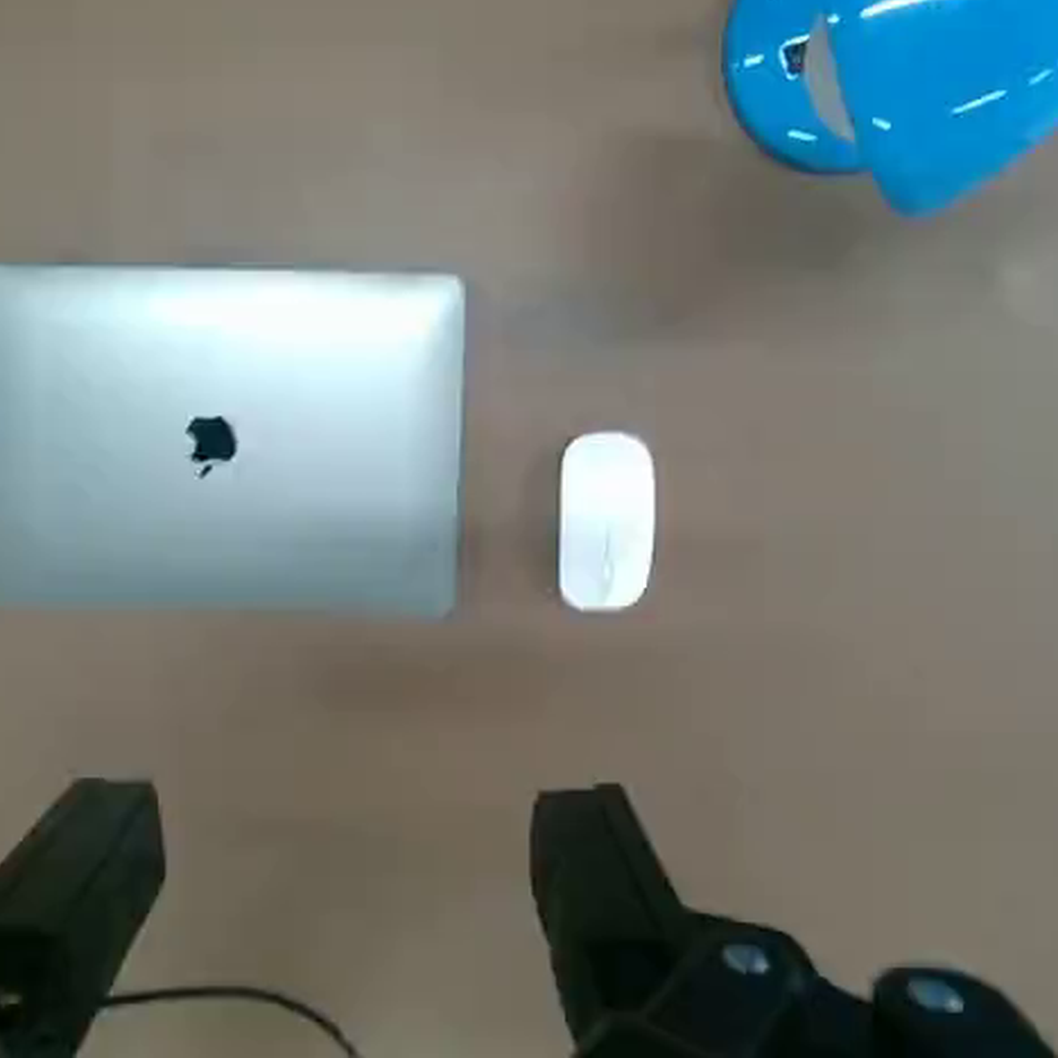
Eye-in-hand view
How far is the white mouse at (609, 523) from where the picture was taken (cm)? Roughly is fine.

55 centimetres

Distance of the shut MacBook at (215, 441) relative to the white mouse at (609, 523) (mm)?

250 millimetres

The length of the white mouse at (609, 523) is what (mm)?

114 millimetres

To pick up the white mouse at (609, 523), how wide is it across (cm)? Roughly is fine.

6 centimetres

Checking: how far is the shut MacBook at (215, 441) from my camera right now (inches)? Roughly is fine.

21 inches

